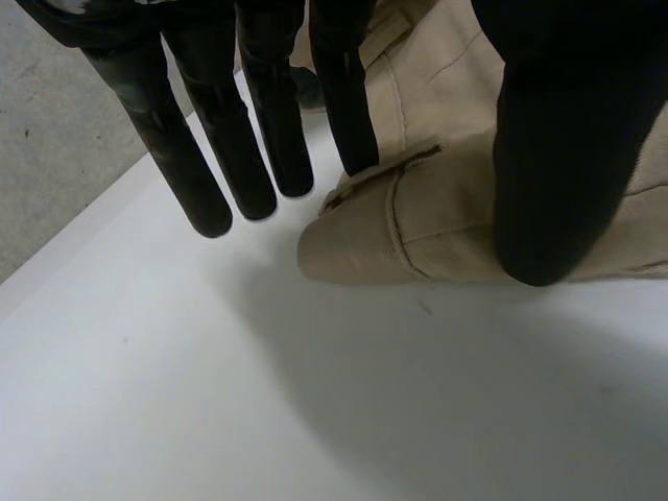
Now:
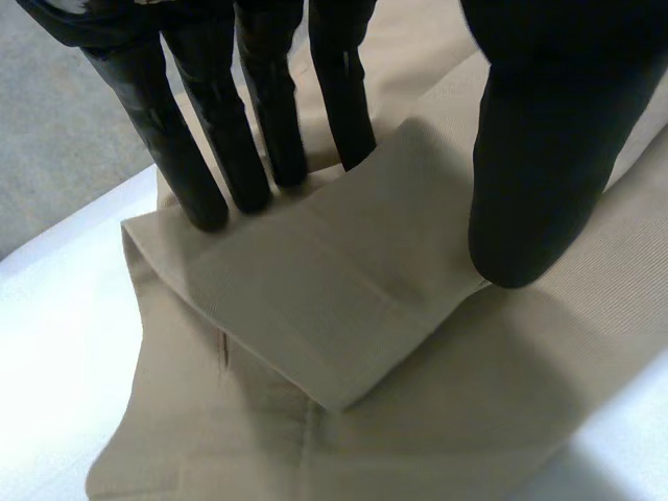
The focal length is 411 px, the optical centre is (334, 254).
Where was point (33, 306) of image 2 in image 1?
out of view
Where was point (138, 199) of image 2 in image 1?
[35, 291]
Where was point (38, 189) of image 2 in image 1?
out of view
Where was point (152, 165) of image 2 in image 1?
[53, 238]
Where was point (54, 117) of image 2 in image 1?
out of view
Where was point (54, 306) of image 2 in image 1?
out of view
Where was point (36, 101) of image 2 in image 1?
out of view
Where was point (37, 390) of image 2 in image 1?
out of view
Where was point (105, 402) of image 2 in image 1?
out of view
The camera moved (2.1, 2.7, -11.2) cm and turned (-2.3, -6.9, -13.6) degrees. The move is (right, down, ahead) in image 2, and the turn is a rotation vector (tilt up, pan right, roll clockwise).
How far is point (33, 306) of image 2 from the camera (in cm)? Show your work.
In image 1: out of view, so can't triangulate
Estimated depth ≈ 38.5 cm
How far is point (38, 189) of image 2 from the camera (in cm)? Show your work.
In image 1: out of view, so can't triangulate
Estimated depth ≈ 60.9 cm
